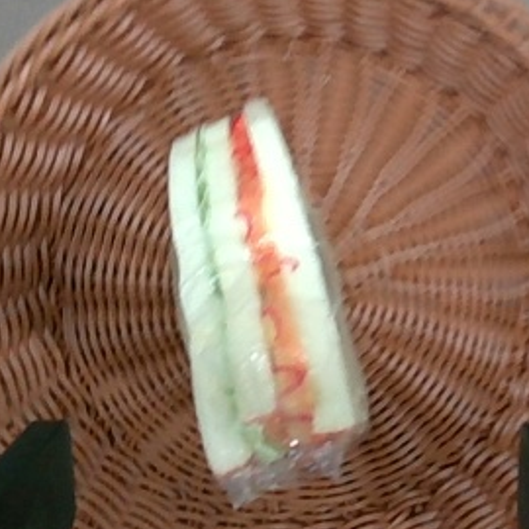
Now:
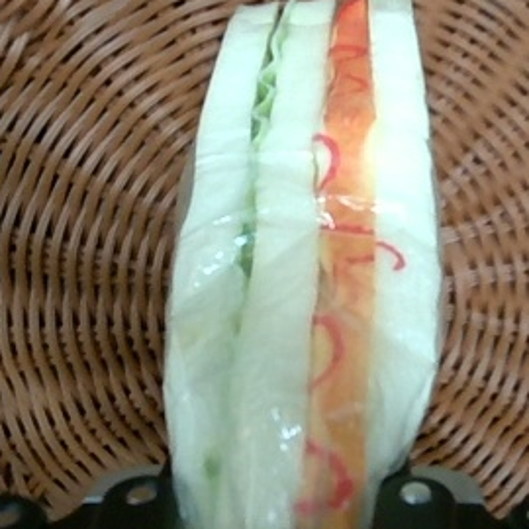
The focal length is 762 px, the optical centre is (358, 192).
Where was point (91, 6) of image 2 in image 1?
[121, 121]
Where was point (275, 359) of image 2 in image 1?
[257, 313]
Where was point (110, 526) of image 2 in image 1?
on the gripper
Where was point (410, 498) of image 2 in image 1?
on the gripper
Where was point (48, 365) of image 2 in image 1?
[127, 358]
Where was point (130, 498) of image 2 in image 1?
on the gripper
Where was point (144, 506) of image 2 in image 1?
on the gripper
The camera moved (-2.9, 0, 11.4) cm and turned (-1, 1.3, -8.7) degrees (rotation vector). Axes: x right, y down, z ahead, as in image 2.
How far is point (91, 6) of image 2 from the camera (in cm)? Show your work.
Same point in image 1: (121, 121)
Lens distortion: small
Without the rotation = (121, 121) rotated by (1, -1.3, 8.7) degrees = (116, 70)
Shift in y = 70 − 6 = 64 px
Pixels from centre = 70 − 192 = -122 px
Depth = (focal length × move down − pixels from centre × move ahead) / shift = (762 × 0 − (-122) × 11.4) / 64 = (0 − (-1390.8)) / 64 = 1390.8 / 64 = 21.7 cm
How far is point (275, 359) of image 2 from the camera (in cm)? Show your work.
Same point in image 1: (257, 313)
Lens distortion: small
Without the rotation = (257, 313) rotated by (1, -1.3, 8.7) degrees = (224, 282)
Shift in y = 282 − 359 = -77 px
Pixels from centre = 282 − 192 = 90 px
Depth = (focal length × move down − pixels from centre × move ahead) / shift = (762 × 0 − 90 × 11.4) / (-77) = (0 − 1026) / (-77) = -1026 / (-77) = 13.3 cm
